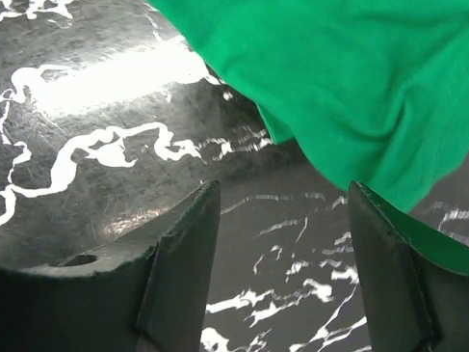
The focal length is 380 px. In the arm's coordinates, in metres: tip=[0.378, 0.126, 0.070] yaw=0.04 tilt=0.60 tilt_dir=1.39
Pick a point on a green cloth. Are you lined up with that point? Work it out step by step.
Green cloth: at (376, 26)
Where the gripper would land if it went straight down: (267, 145)
Gap right in the picture: about 0.051 m
Gap up in the picture: about 0.061 m
Picture right, in the arm's axes = (cos(yaw), sin(yaw)) = (cos(0.04), sin(0.04)) = (0.999, 0.040)
Picture up, in the arm's axes = (-sin(yaw), cos(yaw)) = (-0.040, 0.999)
Move = gap right * picture right + gap up * picture up = 0.051 * (0.999, 0.040) + 0.061 * (-0.040, 0.999) = (0.049, 0.063) m
New position = tip + move = (0.378, 0.126) + (0.049, 0.063) = (0.427, 0.189) m
Distance to move = sqrt(0.049^2 + 0.063^2) = 0.080 m
Lined up (within 0.02 m)? 0.080 >= 0.02, so no
